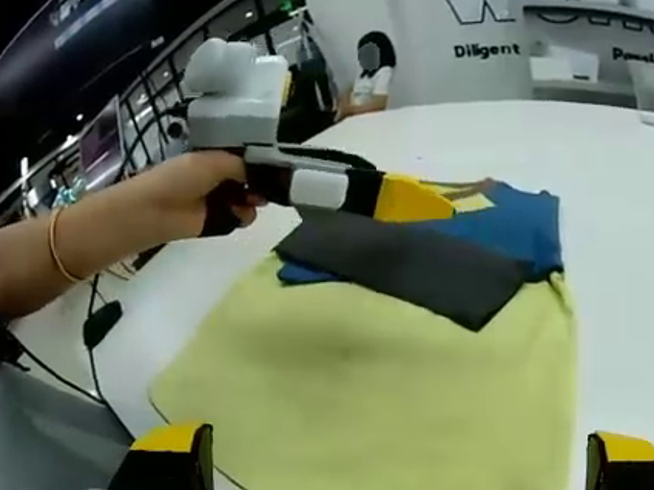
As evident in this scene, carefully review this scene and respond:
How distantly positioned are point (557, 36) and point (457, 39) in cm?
80.0

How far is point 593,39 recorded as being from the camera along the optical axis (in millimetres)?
1451

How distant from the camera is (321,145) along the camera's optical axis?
0.91 meters

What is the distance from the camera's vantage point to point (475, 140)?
58.4cm

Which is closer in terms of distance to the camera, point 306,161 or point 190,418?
point 306,161

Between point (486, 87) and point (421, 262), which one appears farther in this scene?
point (486, 87)

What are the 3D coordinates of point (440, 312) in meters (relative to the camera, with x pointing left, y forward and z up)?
(-0.091, 0.247, -0.054)

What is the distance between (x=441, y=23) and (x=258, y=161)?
106.22 inches

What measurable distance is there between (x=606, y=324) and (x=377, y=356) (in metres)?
0.18

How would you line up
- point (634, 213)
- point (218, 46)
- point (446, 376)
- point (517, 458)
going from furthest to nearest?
point (634, 213)
point (446, 376)
point (218, 46)
point (517, 458)

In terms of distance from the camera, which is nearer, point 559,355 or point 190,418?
point 559,355

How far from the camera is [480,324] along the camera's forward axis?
22.2cm

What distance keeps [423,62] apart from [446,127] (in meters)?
2.08

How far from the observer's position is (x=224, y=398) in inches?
9.88

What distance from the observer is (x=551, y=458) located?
12.0 cm

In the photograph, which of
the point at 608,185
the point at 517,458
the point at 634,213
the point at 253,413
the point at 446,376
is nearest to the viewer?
the point at 517,458

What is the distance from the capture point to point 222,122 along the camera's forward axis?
189mm

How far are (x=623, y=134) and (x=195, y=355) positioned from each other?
0.87 meters

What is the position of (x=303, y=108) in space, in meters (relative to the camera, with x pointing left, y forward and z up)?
(0.238, 2.563, 1.138)

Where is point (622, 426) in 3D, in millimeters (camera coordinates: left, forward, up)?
(-170, 109, -105)

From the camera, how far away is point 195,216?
211mm

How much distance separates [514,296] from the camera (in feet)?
0.76

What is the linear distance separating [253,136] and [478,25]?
266.0 cm
